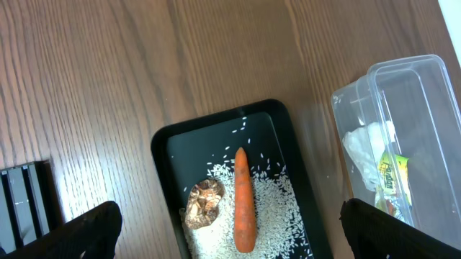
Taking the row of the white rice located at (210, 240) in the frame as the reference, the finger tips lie above it.
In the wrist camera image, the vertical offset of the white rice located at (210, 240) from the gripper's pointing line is 20 cm down.
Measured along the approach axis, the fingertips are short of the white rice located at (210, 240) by 14 cm.
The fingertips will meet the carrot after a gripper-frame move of 2 cm right, 16 cm down and 15 cm forward.
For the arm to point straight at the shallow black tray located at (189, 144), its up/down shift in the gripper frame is 9 cm down.
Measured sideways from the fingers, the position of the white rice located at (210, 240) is 3 cm left.
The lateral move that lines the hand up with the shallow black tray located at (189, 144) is 6 cm left.
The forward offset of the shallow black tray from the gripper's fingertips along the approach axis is 21 cm.
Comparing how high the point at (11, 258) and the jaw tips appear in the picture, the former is lower.
